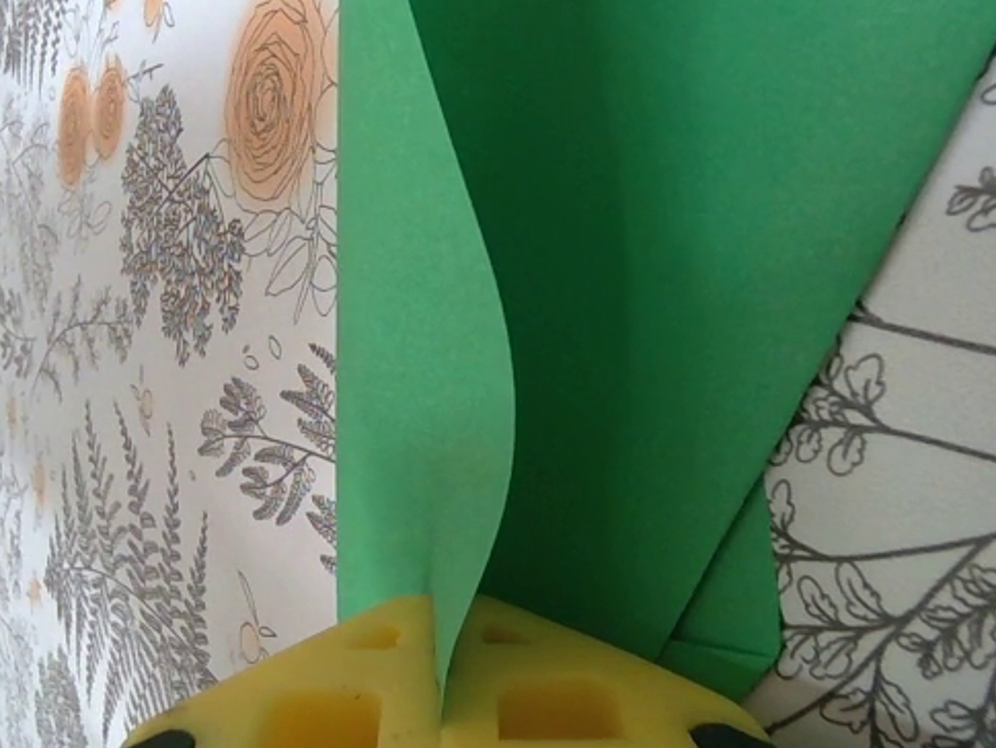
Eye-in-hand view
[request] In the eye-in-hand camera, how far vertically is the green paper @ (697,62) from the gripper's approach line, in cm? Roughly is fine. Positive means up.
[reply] +6
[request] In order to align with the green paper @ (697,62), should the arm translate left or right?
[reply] right
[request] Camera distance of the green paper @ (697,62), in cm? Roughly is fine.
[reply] 7
